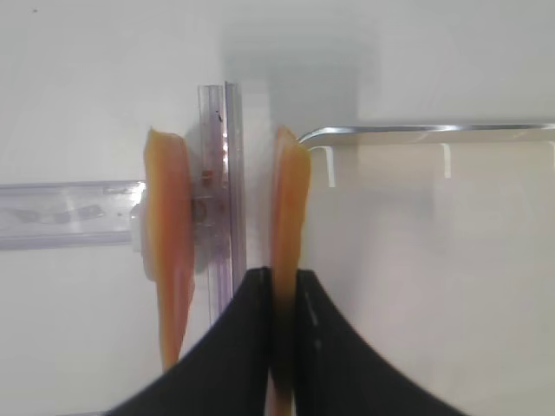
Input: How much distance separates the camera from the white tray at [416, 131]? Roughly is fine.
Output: 24 cm
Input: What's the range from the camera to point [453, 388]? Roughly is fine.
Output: 28 cm
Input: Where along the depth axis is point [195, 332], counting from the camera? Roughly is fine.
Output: 25 cm
